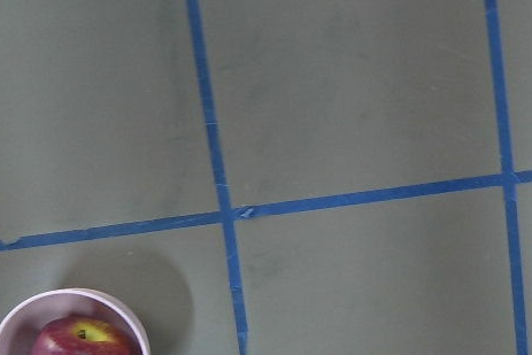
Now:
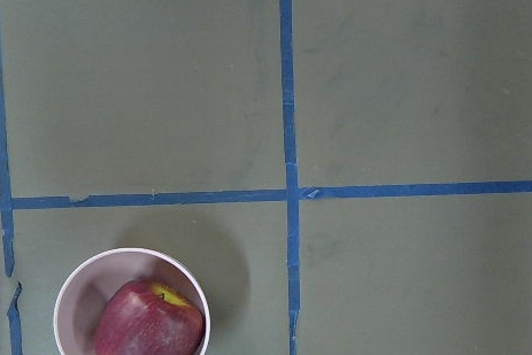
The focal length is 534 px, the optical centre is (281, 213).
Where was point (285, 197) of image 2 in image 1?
[219, 219]
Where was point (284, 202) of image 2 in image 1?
[219, 225]
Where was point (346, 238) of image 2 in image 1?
[286, 255]
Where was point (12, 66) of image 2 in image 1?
out of view
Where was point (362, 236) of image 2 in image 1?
[302, 251]
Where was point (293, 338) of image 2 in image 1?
out of view
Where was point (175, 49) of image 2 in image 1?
[90, 81]
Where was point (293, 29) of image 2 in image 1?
[208, 47]
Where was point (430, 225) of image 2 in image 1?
[370, 233]
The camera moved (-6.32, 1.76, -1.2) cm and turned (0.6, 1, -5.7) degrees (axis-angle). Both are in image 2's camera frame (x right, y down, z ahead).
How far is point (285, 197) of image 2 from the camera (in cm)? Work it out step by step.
Match in image 1: (219, 219)
Lens distortion: small
Without the rotation = (219, 219) rotated by (-0.6, -1, 5.7) degrees = (209, 218)
Parallax in x = 209 - 285 = -76 px
Pixels from centre = 209 - 281 = -72 px
Depth = (focal length * move right - pixels from centre * move ahead) / parallax = (534 * (-6.32) - (-72) * (-1.2)) / (-76) = (-3374.88 - 86.4) / (-76) = -3461.28 / (-76) = 45.5 cm
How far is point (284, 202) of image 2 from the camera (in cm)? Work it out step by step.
Match in image 1: (219, 225)
Lens distortion: small
Without the rotation = (219, 225) rotated by (-0.6, -1, 5.7) degrees = (208, 224)
Parallax in x = 208 - 284 = -76 px
Pixels from centre = 208 - 281 = -73 px
Depth = (focal length * move right - pixels from centre * move ahead) / parallax = (534 * (-6.32) - (-73) * (-1.2)) / (-76) = (-3374.88 - 87.6) / (-76) = -3462.48 / (-76) = 45.6 cm
